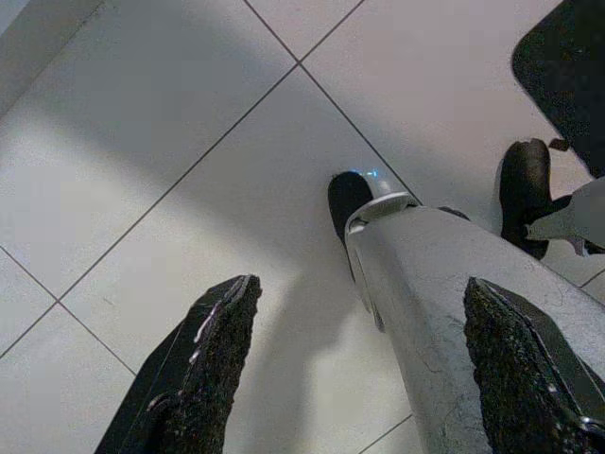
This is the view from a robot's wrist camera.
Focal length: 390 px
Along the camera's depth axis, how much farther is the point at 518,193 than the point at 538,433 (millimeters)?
Roughly 515 mm farther from the camera.
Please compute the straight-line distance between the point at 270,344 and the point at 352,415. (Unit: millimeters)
It comes to 197 mm.
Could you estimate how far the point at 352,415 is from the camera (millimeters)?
Roughly 680 mm.
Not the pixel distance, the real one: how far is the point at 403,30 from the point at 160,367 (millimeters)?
Just about 613 mm.
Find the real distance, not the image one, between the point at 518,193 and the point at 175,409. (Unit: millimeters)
That's roughly 631 mm.
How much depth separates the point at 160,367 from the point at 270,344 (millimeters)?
I'd say 576 mm.
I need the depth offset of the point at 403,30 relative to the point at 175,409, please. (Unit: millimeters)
The point at 403,30 is 502 mm farther back.
